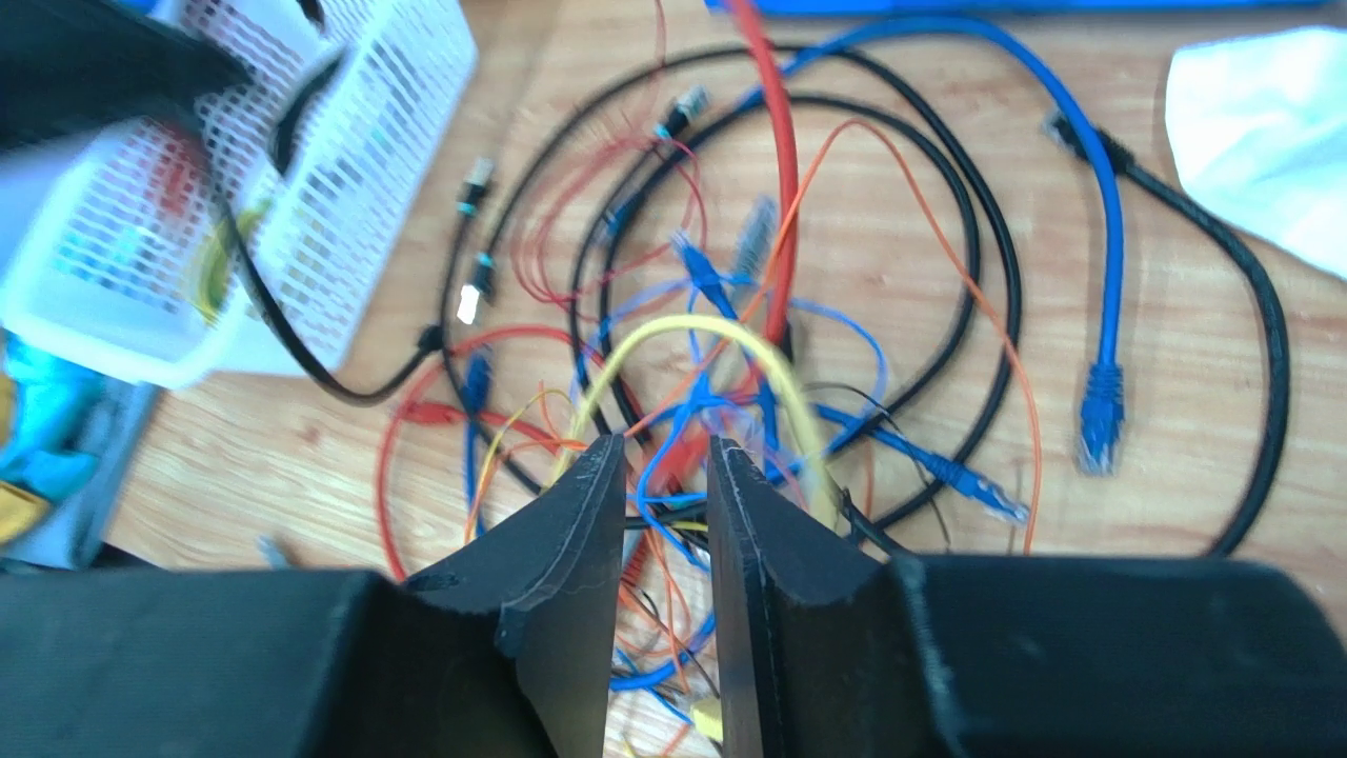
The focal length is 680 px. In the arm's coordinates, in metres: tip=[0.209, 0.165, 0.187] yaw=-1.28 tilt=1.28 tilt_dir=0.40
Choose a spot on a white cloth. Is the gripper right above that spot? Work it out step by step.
White cloth: at (1255, 98)
Going straight down, the gripper lands at: (814, 550)
Gap right in the image ≈ 0.203 m
Gap up in the image ≈ 0.171 m
Image right, in the arm's axes = (cos(yaw), sin(yaw)) = (cos(-1.28), sin(-1.28)) = (0.287, -0.958)
Image up, in the arm's axes = (-sin(yaw), cos(yaw)) = (0.958, 0.287)
Move = gap right × image right + gap up × image up = 0.203 × (0.287, -0.958) + 0.171 × (0.958, 0.287) = (0.222, -0.145) m
New position = tip + move = (0.209, 0.165) + (0.222, -0.145) = (0.431, 0.020) m
Distance to move = √(0.222² + (-0.145)²) = 0.265 m
Lined up (within 0.02 m)? 0.265 ≥ 0.02, so no
